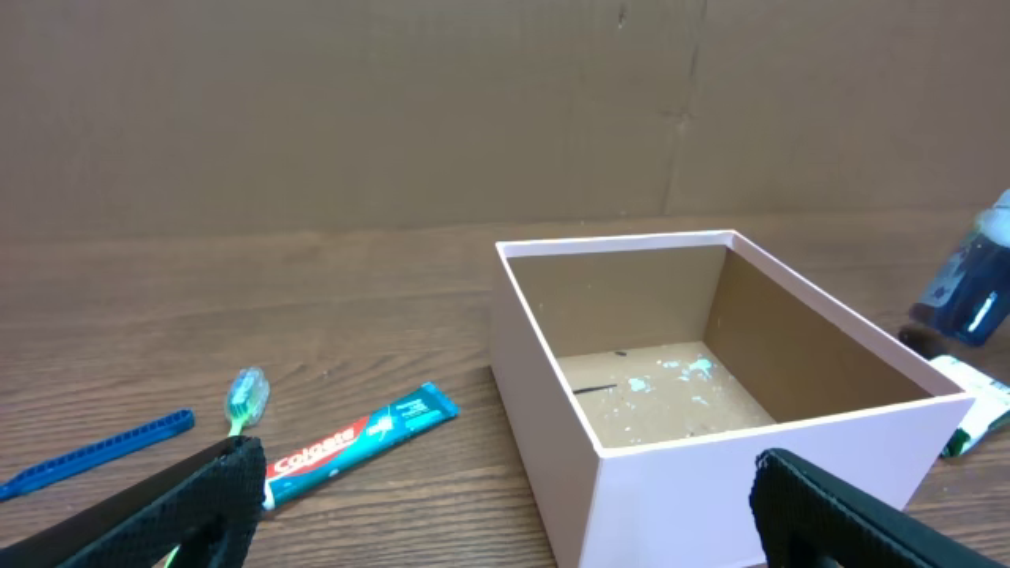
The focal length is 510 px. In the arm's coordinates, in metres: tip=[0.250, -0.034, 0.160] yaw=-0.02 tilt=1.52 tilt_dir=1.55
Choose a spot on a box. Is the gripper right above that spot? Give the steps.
Box: at (619, 306)
Where the gripper would land: below the image
Error right in the image ≈ 0.094 m
Error up in the image ≈ 0.270 m
Image right, in the arm's axes = (cos(yaw), sin(yaw)) = (cos(-0.02), sin(-0.02)) = (1.000, -0.020)
Image up, in the arm's axes = (-sin(yaw), cos(yaw)) = (0.020, 1.000)
Move = error right × image right + error up × image up = 0.094 × (1.000, -0.020) + 0.270 × (0.020, 1.000) = (0.099, 0.268) m
New position = tip + move = (0.250, -0.034) + (0.099, 0.268) = (0.349, 0.234) m
Length of the move = √(0.099² + 0.268²) = 0.286 m
Lined up (within 0.02 m)? 0.286 ≥ 0.02, so no
